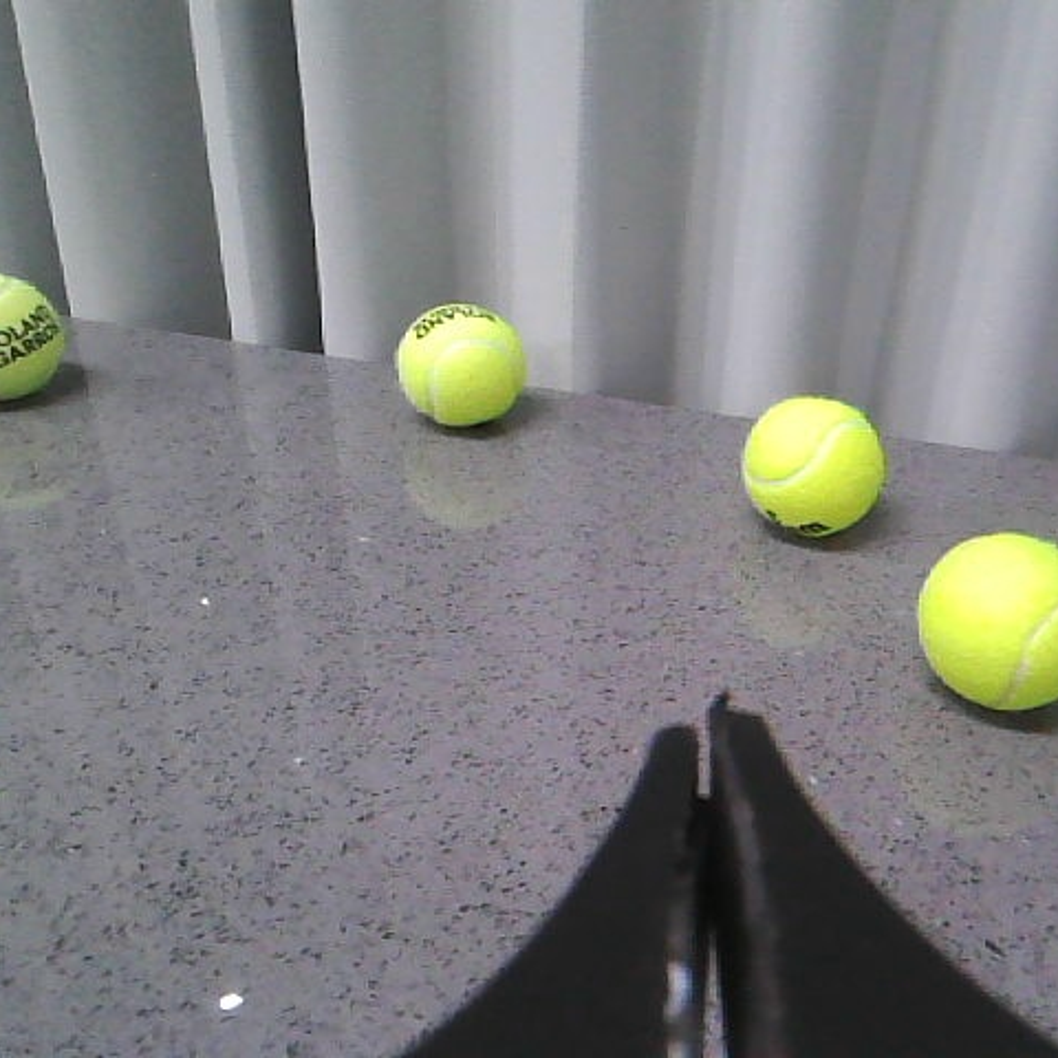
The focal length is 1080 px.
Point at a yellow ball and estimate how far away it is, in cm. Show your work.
Position in the image: (1010, 607)
Endpoints: (1011, 534), (1011, 708)
Span in the image = 708 - 534 = 174 px
Real span ≈ 6.4 cm
Distance from the camera = focal length * real span / span in the image = 1080 * 6.4 / 174 = 39.7 cm
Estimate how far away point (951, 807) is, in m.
0.373
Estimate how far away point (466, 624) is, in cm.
44.4
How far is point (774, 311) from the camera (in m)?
0.631
